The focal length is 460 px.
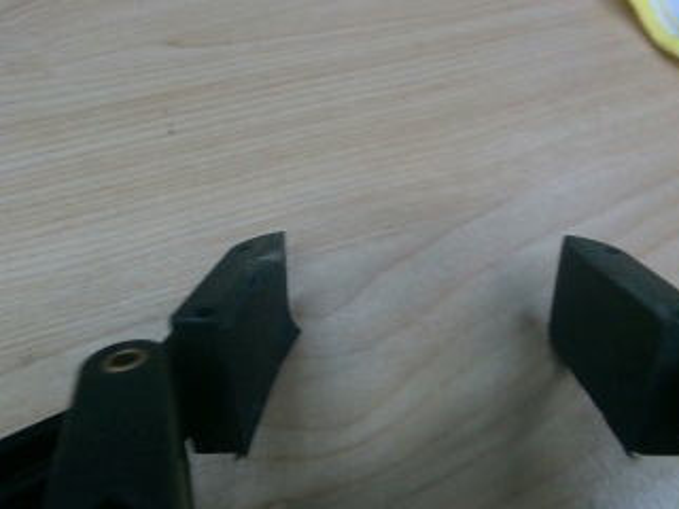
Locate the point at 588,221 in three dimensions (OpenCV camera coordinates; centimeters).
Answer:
(6.5, -0.9, 11.5)

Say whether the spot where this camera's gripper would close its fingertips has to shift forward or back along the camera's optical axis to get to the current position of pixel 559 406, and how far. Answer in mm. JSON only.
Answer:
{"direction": "back", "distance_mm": 18}

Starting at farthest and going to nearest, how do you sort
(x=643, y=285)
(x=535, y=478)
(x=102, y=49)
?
(x=102, y=49)
(x=535, y=478)
(x=643, y=285)

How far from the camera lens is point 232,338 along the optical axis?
0.069 metres

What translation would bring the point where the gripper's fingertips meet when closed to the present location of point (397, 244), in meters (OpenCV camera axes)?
(-0.005, -0.010, 0.004)

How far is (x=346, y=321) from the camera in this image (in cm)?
10.7

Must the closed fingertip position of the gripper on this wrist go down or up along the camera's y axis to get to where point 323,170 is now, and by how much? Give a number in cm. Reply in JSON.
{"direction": "up", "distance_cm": 3.1}

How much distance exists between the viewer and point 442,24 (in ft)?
0.512

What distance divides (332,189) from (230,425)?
0.071 meters

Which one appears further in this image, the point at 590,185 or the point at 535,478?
the point at 590,185

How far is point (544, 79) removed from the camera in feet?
0.461

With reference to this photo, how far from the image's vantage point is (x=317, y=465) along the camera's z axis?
0.093 m

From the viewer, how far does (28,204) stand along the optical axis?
130mm

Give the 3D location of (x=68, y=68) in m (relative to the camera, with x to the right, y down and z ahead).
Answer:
(-0.087, -0.060, 0.155)

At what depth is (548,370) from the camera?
0.098 m

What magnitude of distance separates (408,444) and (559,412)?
0.107 ft

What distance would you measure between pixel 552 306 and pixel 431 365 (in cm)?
2.9

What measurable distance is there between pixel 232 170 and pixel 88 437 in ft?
0.286

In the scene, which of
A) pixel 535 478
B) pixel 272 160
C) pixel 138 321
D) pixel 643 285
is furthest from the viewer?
pixel 272 160

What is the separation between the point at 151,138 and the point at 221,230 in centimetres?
4.0

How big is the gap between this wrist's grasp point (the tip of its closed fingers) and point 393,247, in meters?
0.012

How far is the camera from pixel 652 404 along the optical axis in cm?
6.3

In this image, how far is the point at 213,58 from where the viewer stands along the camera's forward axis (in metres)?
0.154

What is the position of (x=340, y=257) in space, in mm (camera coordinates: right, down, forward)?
(1, 1, 115)

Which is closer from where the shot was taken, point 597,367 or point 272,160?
point 597,367

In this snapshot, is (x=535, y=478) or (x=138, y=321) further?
(x=138, y=321)

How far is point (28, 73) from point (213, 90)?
0.200 ft
